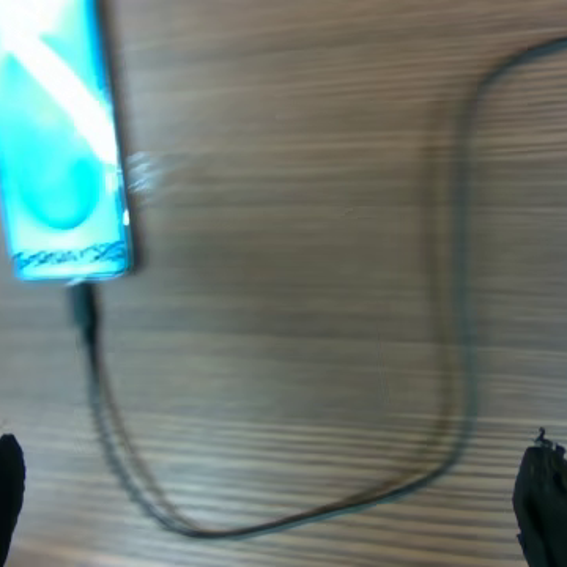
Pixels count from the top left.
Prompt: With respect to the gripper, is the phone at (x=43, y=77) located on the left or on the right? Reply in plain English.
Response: Left!

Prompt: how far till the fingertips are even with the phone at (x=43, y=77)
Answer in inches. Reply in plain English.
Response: 7.7 in from the fingertips.

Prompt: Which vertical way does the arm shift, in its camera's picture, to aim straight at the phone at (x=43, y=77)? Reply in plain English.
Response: Up, in its own frame.

